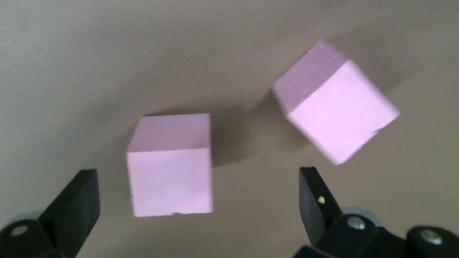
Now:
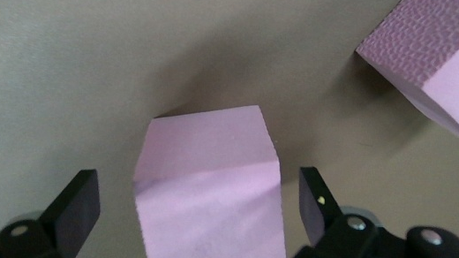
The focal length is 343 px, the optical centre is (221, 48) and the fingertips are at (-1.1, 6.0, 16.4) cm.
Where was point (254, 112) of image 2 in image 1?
[204, 118]
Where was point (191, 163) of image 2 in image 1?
[161, 147]
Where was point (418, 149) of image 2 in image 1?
[312, 149]
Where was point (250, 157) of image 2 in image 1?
[194, 145]
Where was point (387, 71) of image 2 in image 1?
[281, 101]
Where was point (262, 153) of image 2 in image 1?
[202, 142]
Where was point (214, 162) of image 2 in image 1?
[175, 146]
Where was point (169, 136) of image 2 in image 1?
[151, 128]
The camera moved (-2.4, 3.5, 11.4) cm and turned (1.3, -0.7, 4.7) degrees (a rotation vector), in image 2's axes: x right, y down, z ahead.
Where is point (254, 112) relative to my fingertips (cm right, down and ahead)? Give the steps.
Same point in image 1: (204, 118)
Lens distortion: small
With the camera's turn undone = (204, 118) rotated by (-1.3, 0.7, -4.7) degrees = (214, 127)
Shift in x = 214 - 254 = -40 px
Pixels from centre = 214 - 221 = -7 px
Depth = (focal length * move right - pixels from centre * move ahead) / shift = (343 * (-2.4) - (-7) * 11.4) / (-40) = (-823.2 - (-79.8)) / (-40) = -743.4 / (-40) = 18.6 cm
Right of the camera = (x - centre x) * depth / focal length = (254 - 221) * 18.6 / 343 = 1.8 cm
Down from the camera = (y - centre y) * depth / focal length = (112 - 48) * 18.6 / 343 = 3.5 cm
Offset = (right, down, depth) - fingertips = (1.8, 3.5, 18.6) - (-1.1, 6.0, 16.4) = (2.9, -2.5, 2.2) cm
Would the fingertips close on that exact spot? no
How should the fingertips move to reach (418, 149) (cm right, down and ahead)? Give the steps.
Same point in image 1: (312, 149)
Lens distortion: small
With the camera's turn undone = (312, 149) rotated by (-1.3, 0.7, -4.7) degrees = (326, 150)
Shift in x = 326 - 418 = -92 px
Pixels from centre = 326 - 221 = 105 px
Depth = (focal length * move right - pixels from centre * move ahead) / shift = (343 * (-2.4) - 105 * 11.4) / (-92) = (-823.2 - 1197) / (-92) = -2020.2 / (-92) = 22.0 cm
Right of the camera ~ 12.8 cm
Down from the camera ~ 6.6 cm
Offset = (right, down, depth) - fingertips = (12.8, 6.6, 22.0) - (-1.1, 6.0, 16.4) = (13.9, 0.6, 5.6) cm
Would the fingertips close on that exact spot? no
